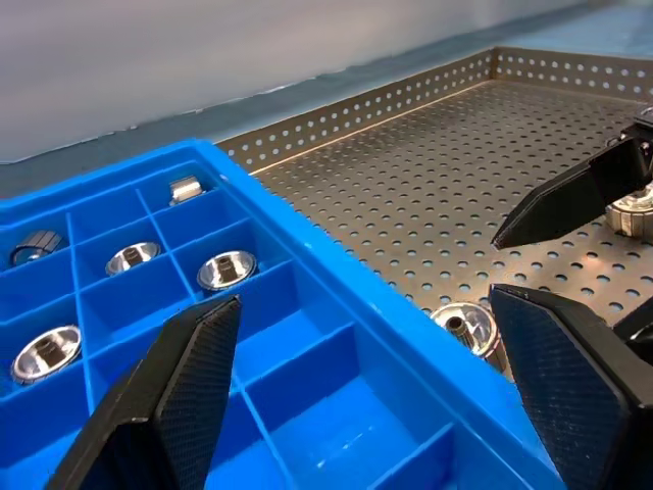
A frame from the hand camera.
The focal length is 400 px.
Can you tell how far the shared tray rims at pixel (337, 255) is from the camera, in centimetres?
17.4
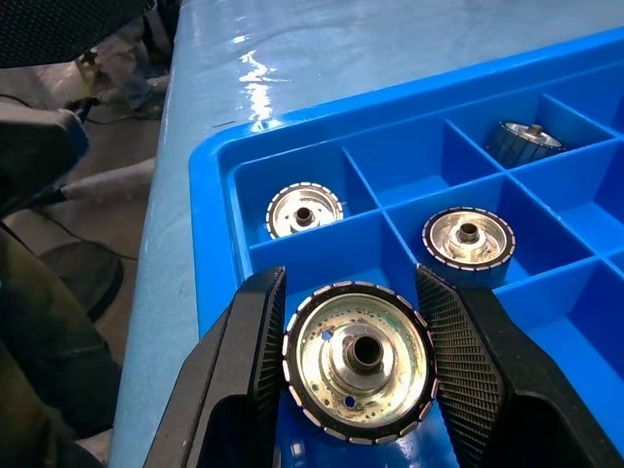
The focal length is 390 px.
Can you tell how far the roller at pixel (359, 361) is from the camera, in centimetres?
9.0
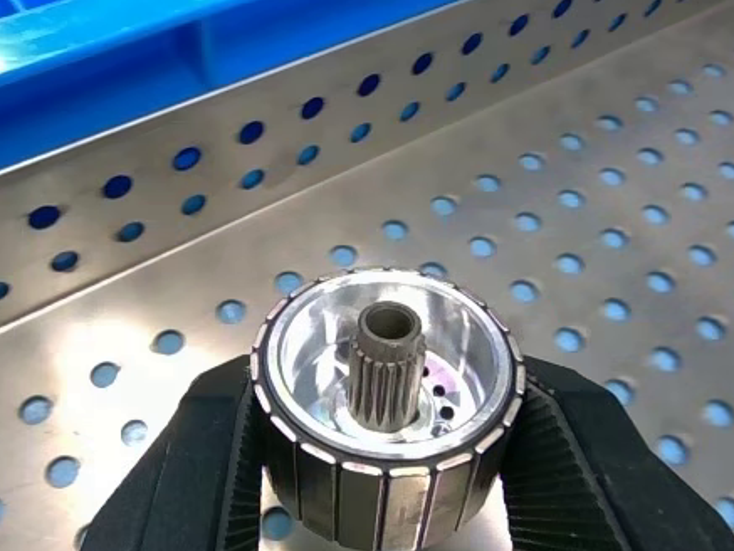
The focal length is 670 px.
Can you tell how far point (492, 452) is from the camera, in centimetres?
8.1
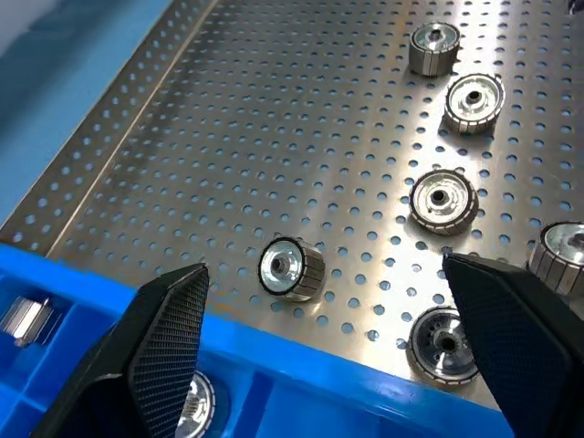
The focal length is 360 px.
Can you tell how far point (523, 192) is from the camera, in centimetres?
24.6
